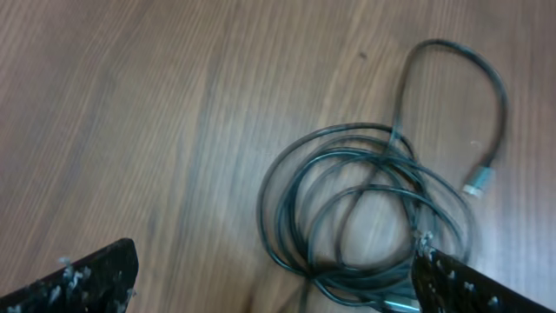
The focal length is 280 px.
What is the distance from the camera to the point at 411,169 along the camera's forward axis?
25.3cm

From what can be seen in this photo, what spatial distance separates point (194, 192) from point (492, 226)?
264 millimetres

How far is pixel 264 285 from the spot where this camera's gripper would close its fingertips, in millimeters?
162

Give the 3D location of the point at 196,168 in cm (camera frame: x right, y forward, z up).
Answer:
(-7.5, 25.9, -1.0)

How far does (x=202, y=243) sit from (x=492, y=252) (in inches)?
9.81

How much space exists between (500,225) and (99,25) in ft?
1.413

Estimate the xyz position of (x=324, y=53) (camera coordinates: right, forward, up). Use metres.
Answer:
(0.045, 0.278, 0.102)

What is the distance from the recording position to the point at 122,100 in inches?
10.81

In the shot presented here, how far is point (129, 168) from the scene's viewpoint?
0.261m

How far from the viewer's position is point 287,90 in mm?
271

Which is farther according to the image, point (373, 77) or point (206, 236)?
point (373, 77)

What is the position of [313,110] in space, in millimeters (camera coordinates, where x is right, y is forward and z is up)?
(32, 267, 44)

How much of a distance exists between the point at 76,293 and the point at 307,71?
0.249m

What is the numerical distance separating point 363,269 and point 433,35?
0.236 meters

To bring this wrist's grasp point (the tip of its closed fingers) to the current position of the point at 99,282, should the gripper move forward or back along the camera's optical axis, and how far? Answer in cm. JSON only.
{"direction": "back", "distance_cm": 1.9}

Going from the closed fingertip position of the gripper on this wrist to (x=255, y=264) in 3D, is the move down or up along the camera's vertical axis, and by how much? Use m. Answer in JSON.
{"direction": "down", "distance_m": 0.059}

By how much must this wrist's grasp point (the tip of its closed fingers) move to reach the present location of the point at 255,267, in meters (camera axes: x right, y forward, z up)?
(-0.019, 0.146, -0.061)

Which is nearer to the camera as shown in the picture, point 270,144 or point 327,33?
point 270,144

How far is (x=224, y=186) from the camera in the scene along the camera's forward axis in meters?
0.256

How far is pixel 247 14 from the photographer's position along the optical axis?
0.289 m

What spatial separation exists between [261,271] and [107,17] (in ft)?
0.980

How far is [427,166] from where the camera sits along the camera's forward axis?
0.254 meters

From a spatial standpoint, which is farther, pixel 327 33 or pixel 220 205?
pixel 327 33

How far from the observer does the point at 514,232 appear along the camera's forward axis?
9.51 inches

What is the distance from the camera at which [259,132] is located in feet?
0.868
